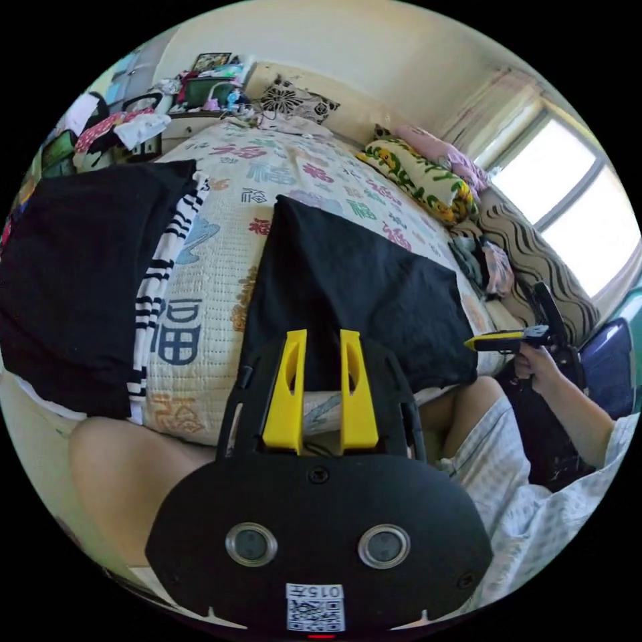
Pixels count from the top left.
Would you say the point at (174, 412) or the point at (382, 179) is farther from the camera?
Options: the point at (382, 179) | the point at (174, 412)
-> the point at (382, 179)
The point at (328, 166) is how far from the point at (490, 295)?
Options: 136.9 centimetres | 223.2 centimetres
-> 136.9 centimetres
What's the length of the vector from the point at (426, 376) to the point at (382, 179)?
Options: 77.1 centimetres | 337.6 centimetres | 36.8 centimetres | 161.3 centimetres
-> 161.3 centimetres
